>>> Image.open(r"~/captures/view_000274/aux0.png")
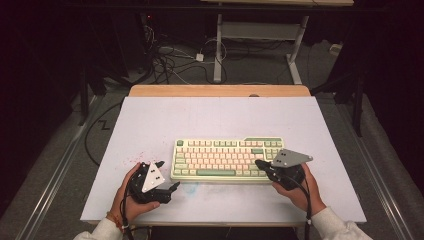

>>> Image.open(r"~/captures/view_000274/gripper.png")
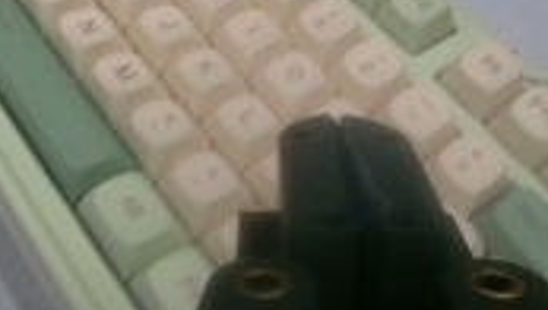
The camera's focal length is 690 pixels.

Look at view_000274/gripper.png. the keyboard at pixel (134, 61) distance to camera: 18.1cm
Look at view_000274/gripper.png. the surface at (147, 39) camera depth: 18.7cm
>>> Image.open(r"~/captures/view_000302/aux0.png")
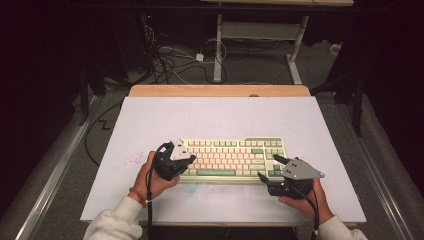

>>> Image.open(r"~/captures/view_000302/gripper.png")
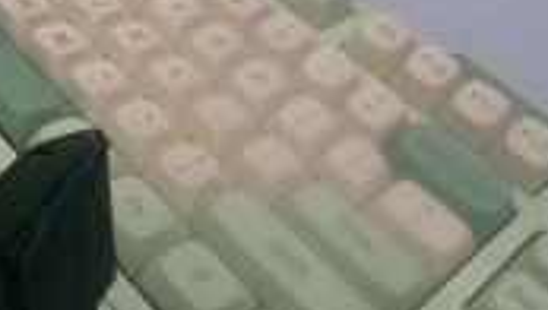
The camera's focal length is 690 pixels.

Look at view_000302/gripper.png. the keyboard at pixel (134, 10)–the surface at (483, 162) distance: 11.6cm
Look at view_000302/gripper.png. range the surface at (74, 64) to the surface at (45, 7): 2.5cm
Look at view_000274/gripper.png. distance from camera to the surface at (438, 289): 7.6cm
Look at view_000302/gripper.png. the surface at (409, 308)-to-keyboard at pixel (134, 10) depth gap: 5.5cm
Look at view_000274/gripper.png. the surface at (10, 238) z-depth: 17.8cm
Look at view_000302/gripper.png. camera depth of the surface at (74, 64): 19.1cm
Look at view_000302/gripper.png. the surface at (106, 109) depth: 18.1cm
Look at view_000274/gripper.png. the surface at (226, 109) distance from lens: 17.5cm
